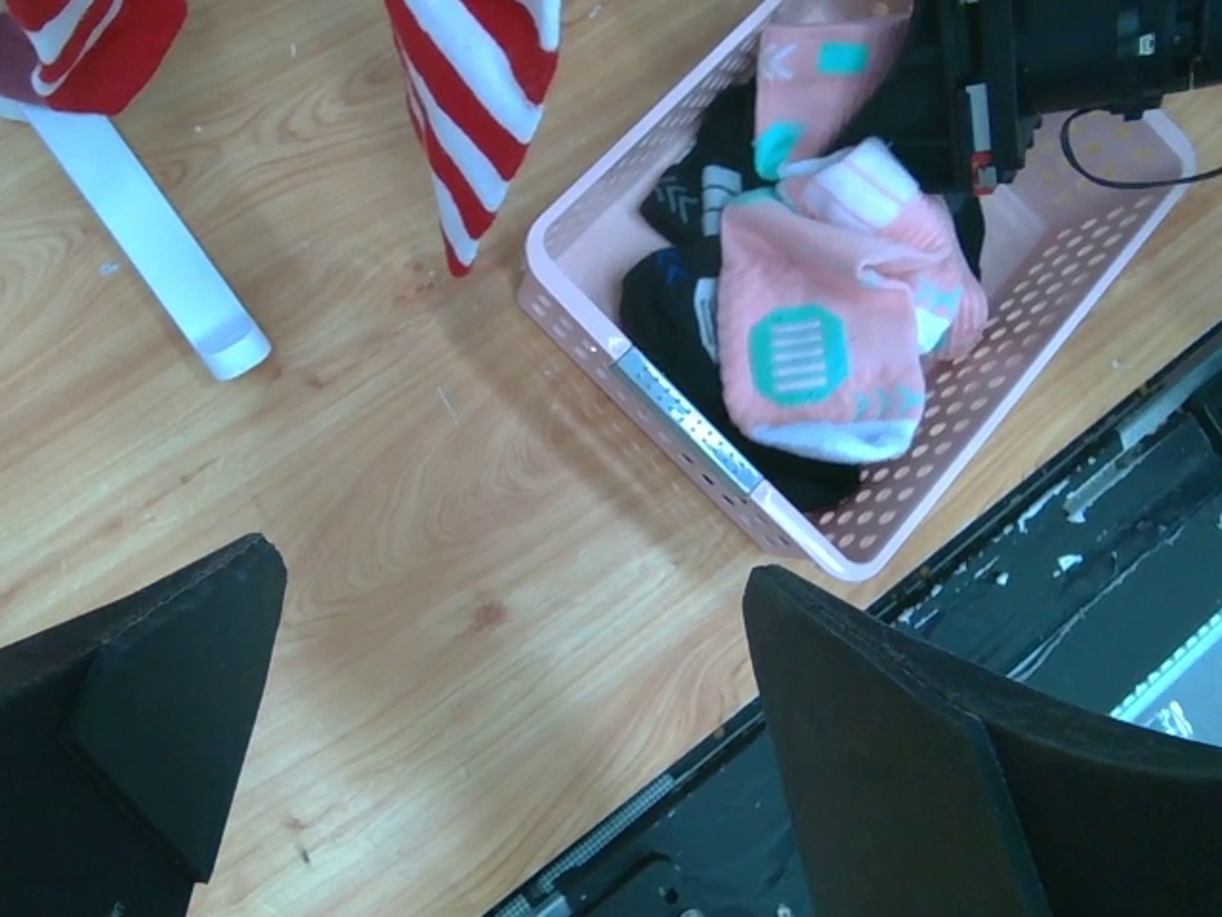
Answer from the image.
Of the two sideways gaps around the pink basket at pixel [1070, 228], is the gap to the left border the smaller one? no
Right or left: which direction should I push the pink basket at pixel [1070, 228] to widen its gap from the photo's centre line? right
